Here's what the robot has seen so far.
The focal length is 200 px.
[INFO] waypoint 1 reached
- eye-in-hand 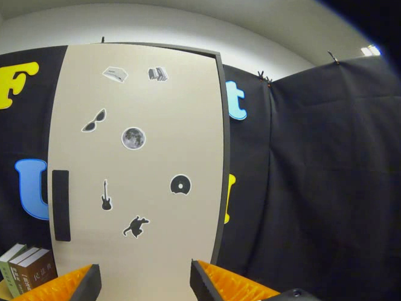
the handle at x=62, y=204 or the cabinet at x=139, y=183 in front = the handle
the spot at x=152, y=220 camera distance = 32.9 cm
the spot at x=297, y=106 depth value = 101.8 cm
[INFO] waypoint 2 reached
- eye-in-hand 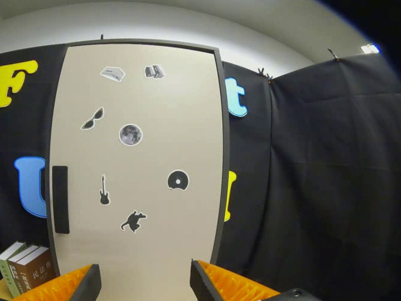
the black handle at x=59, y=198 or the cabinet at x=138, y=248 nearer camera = the black handle
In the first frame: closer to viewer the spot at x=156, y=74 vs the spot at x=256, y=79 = the spot at x=156, y=74
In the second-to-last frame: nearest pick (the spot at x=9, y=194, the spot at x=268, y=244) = the spot at x=9, y=194
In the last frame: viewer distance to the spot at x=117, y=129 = 34.7 cm
